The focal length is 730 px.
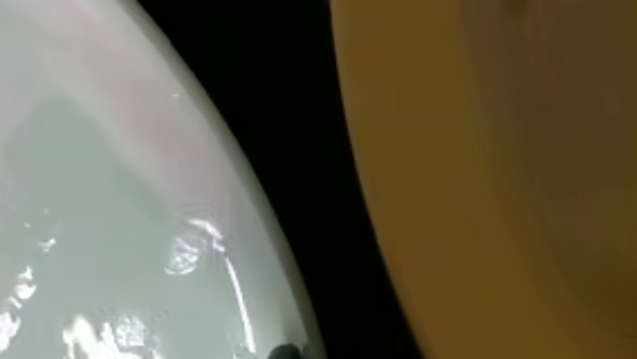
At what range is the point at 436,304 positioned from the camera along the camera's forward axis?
3.54 inches

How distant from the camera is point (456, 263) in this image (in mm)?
90

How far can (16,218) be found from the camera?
0.102m

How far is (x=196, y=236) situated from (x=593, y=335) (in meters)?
0.052

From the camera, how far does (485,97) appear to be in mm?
87

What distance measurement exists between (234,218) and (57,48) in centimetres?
3.3

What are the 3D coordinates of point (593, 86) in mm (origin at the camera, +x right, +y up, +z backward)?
(32, 11, -86)

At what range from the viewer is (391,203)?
0.292 feet

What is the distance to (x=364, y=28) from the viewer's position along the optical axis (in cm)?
8.5

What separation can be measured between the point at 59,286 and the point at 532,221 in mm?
65

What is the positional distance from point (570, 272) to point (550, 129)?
0.059ft

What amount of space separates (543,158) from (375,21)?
0.026 metres

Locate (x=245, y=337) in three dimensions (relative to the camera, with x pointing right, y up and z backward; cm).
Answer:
(-1.0, -2.1, -9.8)

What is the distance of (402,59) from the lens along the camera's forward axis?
0.086 m

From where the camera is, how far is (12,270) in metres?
0.104

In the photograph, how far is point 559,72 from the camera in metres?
0.086

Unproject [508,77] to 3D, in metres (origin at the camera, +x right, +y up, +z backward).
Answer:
(0.022, 0.012, -0.086)
